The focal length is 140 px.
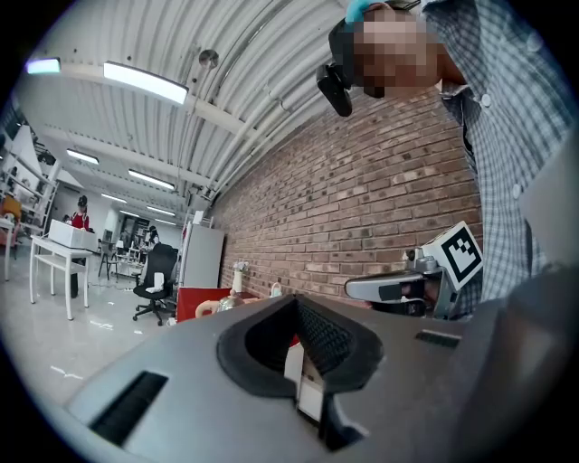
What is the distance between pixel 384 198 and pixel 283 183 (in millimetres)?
874

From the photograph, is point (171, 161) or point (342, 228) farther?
point (171, 161)

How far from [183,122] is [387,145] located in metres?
2.580

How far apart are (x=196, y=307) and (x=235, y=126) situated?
2.016 meters

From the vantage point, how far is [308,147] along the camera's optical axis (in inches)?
42.54

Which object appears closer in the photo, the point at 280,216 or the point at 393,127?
the point at 393,127

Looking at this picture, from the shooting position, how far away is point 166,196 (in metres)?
3.388

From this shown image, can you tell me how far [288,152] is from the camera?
131.2cm

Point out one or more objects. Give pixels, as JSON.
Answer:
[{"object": "office chair", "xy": [156, 282]}]

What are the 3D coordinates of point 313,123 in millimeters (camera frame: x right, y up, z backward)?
(207, 1027, -1127)

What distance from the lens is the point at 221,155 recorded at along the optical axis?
2190mm

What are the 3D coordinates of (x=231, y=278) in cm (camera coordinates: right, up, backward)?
(-77.8, -64.0, -160.7)

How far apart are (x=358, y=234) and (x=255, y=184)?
1.468 meters

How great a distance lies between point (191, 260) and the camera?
1.580 metres

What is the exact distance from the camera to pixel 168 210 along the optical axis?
3.592 meters

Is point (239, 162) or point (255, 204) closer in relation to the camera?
point (255, 204)

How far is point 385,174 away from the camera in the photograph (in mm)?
584

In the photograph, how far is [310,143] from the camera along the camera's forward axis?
1076 millimetres
